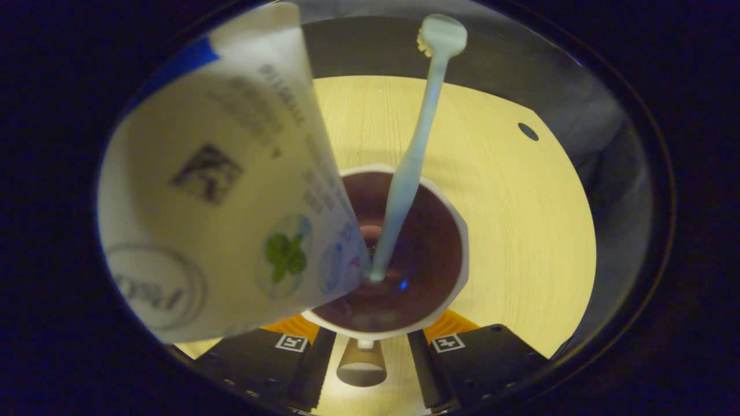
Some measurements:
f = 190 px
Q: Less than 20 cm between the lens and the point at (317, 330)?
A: yes
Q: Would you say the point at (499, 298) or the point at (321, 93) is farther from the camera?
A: point at (321, 93)
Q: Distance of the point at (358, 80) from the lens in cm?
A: 25.6
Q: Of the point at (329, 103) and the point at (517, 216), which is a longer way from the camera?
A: point at (329, 103)
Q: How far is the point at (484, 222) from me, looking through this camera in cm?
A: 16.9
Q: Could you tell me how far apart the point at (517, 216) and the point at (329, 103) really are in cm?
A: 31.2
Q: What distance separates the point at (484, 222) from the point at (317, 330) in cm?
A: 18.5
